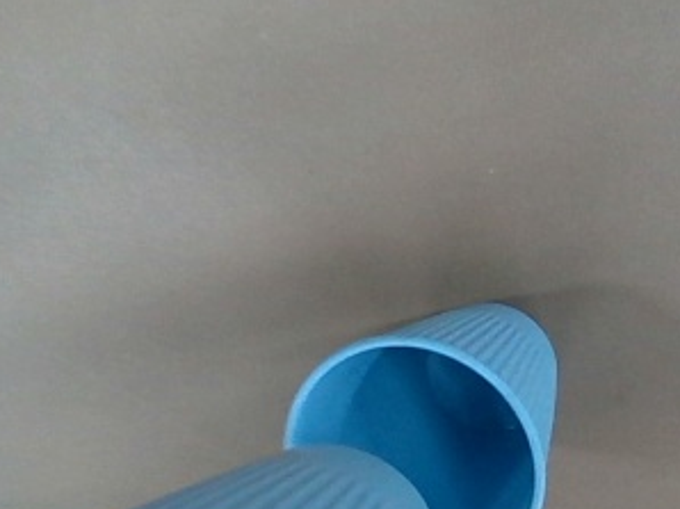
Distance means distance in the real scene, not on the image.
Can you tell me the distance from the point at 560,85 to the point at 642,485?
0.166 m

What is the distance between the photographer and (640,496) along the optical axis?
13.75 inches

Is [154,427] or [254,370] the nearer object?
[254,370]

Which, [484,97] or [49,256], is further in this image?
[49,256]

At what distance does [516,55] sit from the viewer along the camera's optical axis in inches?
13.35

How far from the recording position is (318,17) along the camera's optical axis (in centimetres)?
36.7

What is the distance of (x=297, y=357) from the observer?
398 millimetres

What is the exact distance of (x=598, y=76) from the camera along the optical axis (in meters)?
0.328

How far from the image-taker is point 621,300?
338 mm

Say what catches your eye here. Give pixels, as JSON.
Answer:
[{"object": "standing cup", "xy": [441, 437]}]

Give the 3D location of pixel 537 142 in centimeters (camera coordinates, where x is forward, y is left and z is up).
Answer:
(34.1, -7.7, 4.3)

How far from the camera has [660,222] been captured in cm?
32.8

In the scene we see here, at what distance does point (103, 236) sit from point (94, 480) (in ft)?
0.412

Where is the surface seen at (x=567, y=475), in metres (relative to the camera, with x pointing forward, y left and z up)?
(0.359, -0.096, -0.094)

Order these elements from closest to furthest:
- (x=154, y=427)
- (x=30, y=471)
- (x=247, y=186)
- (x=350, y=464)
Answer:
(x=350, y=464), (x=247, y=186), (x=154, y=427), (x=30, y=471)

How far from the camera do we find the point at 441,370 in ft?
1.149

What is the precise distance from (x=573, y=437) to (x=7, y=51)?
297 millimetres

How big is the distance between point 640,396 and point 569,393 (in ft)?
0.095
